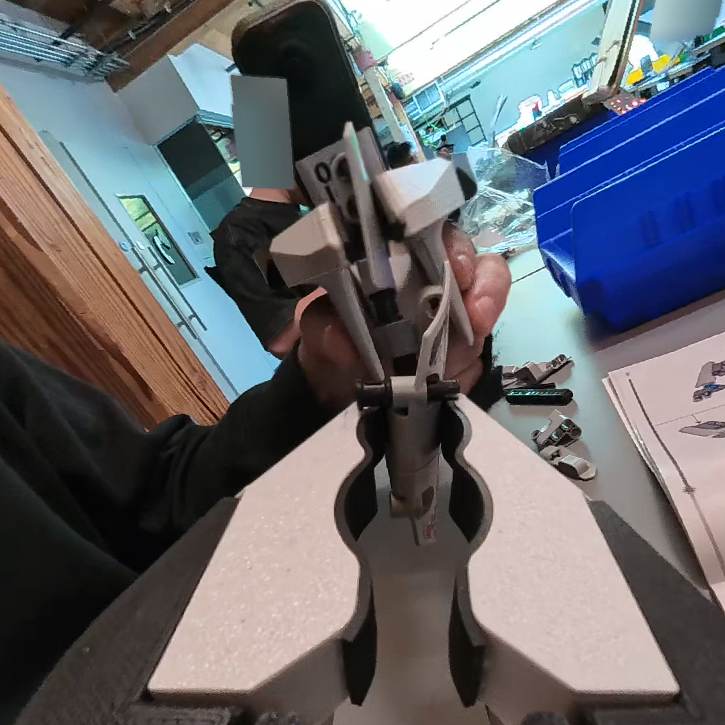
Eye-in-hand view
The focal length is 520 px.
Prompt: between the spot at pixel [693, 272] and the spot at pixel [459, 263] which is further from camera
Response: spot at pixel [693, 272]

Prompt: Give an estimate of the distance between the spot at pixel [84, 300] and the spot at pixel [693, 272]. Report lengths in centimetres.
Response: 74.0

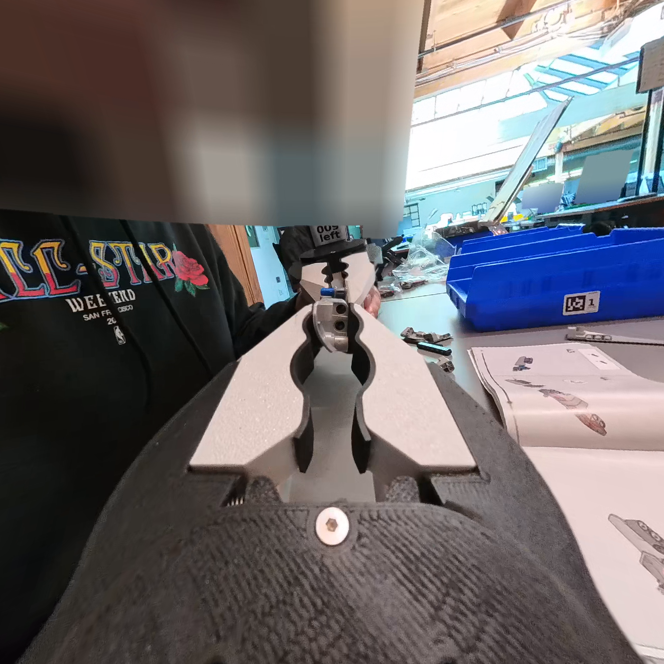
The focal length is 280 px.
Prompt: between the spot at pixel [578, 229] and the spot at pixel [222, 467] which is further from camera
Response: spot at pixel [578, 229]

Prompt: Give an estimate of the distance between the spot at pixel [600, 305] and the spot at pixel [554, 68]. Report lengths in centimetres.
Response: 631.0

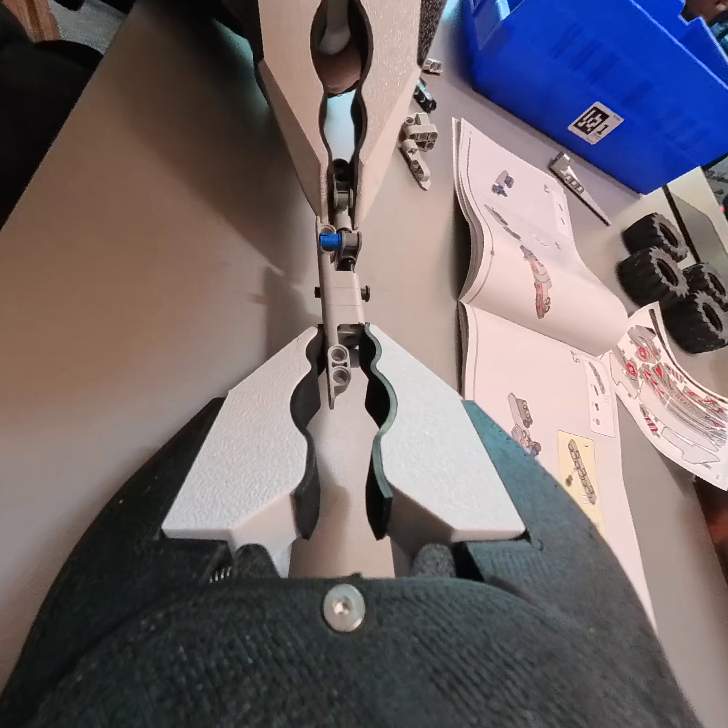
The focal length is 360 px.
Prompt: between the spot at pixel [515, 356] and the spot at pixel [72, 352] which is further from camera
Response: spot at pixel [515, 356]

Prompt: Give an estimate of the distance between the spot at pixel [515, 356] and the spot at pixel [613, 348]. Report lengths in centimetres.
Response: 11.9

